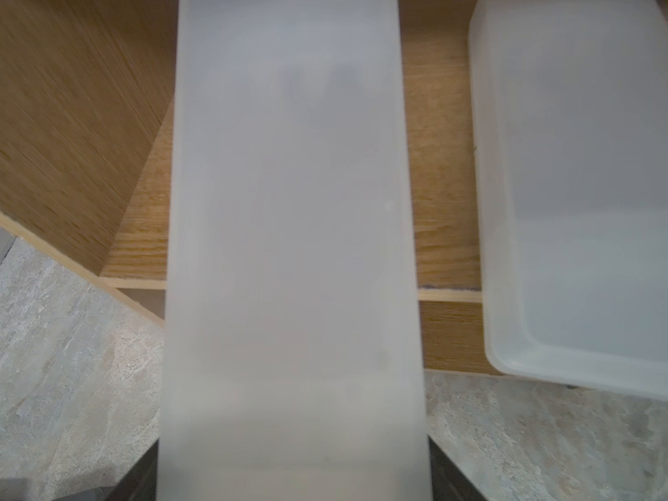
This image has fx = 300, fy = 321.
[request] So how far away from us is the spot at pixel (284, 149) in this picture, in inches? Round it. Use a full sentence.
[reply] Measured from the camera, the spot at pixel (284, 149) is 3 inches away.
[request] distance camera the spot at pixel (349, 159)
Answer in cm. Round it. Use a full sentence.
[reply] Measured from the camera, the spot at pixel (349, 159) is 9 centimetres away.
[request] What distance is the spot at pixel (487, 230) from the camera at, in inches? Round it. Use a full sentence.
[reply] From the viewpoint of this photo, the spot at pixel (487, 230) is 5 inches away.
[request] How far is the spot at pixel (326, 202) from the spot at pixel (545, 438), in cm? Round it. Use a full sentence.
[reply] Measured in 3D, the distance from the spot at pixel (326, 202) to the spot at pixel (545, 438) is 28 centimetres.
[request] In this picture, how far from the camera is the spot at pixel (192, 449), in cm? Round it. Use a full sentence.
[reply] Relative to the camera, the spot at pixel (192, 449) sits at a depth of 6 centimetres.
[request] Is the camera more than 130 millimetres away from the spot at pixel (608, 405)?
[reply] Yes.
